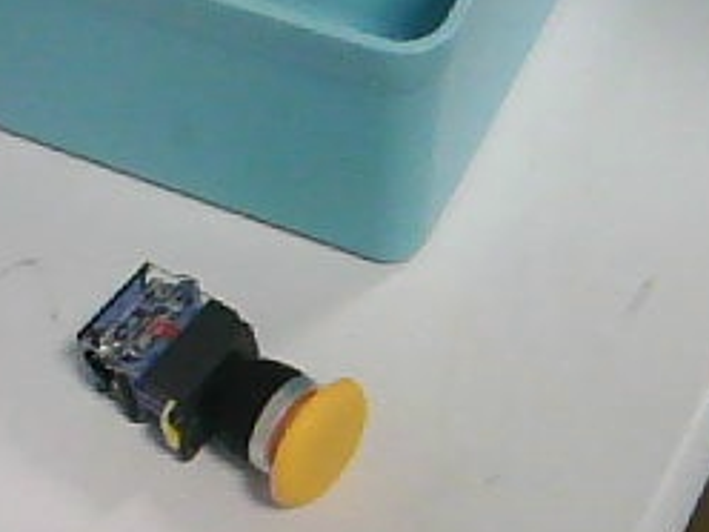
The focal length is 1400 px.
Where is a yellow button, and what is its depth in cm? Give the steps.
Pixel: (324, 433)
Endpoints: (287, 504), (348, 381)
Apparent size = √((348 - 287)² + (504 - 381)²) = 137 px
Real size ≈ 3.6 cm
Distance from the camera = focal length · real size / apparent size = 1400 · 3.6 / 137 = 36.8 cm
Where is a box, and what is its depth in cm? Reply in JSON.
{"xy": [290, 81], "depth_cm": 35.9}
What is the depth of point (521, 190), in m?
0.43
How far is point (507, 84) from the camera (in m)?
0.44
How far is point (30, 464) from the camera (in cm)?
39.7
